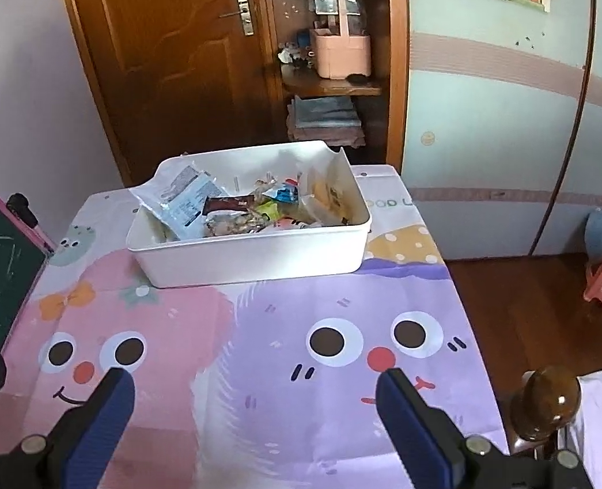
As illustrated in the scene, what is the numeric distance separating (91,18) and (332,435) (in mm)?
1815

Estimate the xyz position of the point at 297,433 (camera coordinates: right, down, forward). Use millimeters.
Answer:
(1, 188, 316)

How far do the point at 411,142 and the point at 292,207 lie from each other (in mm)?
706

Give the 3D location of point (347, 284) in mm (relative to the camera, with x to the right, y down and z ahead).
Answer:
(62, 52, 465)

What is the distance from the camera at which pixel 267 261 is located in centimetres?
44.5

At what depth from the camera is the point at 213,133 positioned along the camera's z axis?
1665 mm

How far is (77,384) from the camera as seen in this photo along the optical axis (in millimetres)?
350

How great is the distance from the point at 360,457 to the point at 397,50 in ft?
3.139

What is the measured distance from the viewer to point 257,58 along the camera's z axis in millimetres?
1431

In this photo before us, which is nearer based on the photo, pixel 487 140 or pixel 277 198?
pixel 277 198

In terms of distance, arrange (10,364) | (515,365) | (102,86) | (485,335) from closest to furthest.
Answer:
(10,364), (515,365), (485,335), (102,86)

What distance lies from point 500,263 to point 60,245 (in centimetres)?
162.3

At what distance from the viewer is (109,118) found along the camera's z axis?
153.2cm

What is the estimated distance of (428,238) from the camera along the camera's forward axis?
1.737ft

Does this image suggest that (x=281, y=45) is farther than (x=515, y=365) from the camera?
Yes

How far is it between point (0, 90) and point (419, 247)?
133.9 cm

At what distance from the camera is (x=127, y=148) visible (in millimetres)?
1666

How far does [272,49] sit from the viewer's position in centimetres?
140.3

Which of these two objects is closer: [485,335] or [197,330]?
[197,330]

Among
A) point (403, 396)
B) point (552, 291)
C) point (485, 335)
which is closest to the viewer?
point (403, 396)

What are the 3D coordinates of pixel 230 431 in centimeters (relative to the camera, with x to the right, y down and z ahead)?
(-6.8, 19.0, 31.7)

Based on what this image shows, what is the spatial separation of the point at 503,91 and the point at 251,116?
113.5cm

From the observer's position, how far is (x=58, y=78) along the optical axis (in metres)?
1.133
